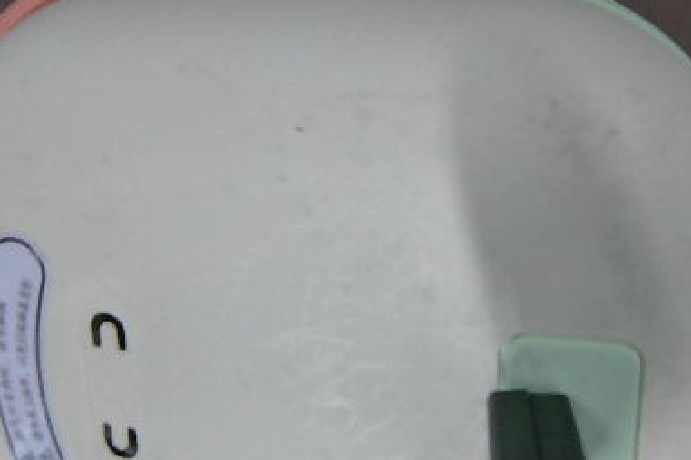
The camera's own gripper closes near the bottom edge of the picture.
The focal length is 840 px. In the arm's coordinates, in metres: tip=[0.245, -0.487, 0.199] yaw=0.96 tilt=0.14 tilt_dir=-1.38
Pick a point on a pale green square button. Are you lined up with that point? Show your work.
Pale green square button: pixel (603, 388)
Where the gripper would land: (543, 189)
Error right in the picture ≈ 0.014 m
Error up in the picture ≈ 0.010 m, after correcting for the viewing angle (in raw pixels, the point is below the landing spot)
Picture right, in the arm's axes = (cos(yaw), sin(yaw)) = (cos(0.96), sin(0.96)) = (0.574, 0.819)
Picture up, in the arm's axes = (-sin(yaw), cos(yaw)) = (-0.819, 0.574)
Move = error right × picture right + error up × picture up = 0.014 × (0.574, 0.819) + 0.010 × (-0.819, 0.574) = (0.000, 0.017) m
Target = tip + move = (0.245, -0.487) + (0.000, 0.017) = (0.245, -0.470) m
Length of the move = √(0.000² + 0.017²) = 0.017 m
Lined up (within 0.02 m)? 0.017 < 0.02, so yes
